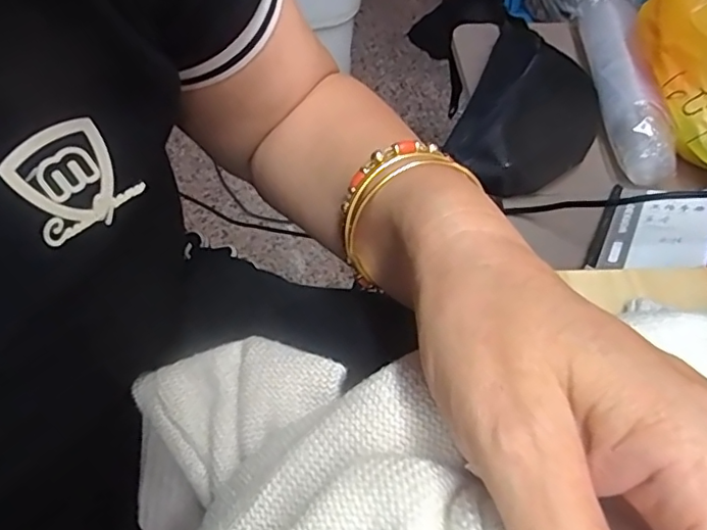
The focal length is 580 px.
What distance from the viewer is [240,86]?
11.00 inches

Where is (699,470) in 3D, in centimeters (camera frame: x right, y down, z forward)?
(6.9, 4.1, 11.4)

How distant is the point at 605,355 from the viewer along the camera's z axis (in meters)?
0.13

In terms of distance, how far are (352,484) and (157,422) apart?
0.13 m

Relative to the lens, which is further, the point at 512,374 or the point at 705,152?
the point at 705,152

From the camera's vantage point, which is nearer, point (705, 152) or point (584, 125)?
point (705, 152)

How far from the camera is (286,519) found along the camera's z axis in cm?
17.6

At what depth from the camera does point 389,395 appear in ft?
0.59

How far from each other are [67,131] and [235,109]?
0.10 meters

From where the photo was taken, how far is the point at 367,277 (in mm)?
249

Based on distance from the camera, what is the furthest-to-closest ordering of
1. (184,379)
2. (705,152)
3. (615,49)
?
(615,49), (705,152), (184,379)

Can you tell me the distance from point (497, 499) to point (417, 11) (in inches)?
67.97

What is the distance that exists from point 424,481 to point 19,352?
0.26 metres

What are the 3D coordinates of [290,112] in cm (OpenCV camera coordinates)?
(-3.3, -8.0, 30.6)

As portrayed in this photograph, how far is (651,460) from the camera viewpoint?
0.12m

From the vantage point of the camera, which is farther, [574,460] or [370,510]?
[370,510]

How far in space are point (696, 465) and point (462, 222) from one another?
89 millimetres

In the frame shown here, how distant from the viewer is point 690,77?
57.5 cm

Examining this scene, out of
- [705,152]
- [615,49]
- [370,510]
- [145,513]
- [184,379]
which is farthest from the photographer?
[615,49]

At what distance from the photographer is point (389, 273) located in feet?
0.74

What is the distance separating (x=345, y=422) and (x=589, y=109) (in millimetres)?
635

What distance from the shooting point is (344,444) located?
175 millimetres

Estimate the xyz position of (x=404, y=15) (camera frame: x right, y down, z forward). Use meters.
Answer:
(0.150, -0.710, 1.633)
